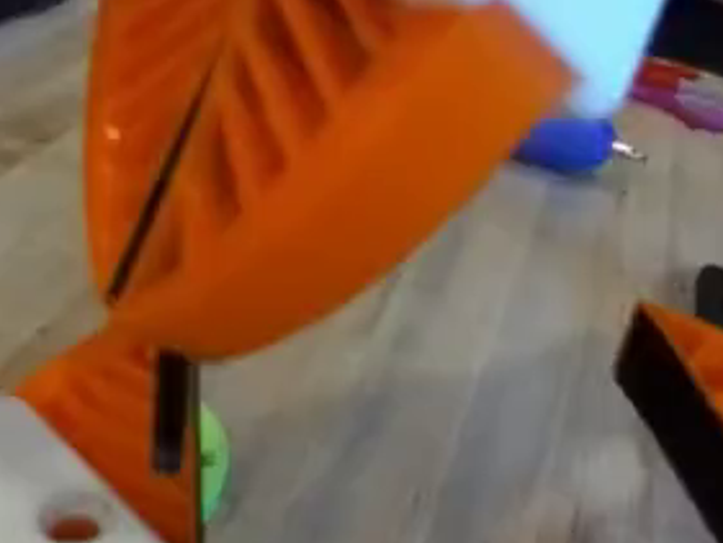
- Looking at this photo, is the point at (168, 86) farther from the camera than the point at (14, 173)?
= no
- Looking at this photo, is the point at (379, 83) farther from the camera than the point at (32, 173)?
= no
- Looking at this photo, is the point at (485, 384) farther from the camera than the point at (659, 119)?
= no
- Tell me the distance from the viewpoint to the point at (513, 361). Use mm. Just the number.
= 487
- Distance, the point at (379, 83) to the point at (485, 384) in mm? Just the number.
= 380
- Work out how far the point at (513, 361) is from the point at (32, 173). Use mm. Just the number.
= 283
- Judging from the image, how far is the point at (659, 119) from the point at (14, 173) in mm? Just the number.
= 526
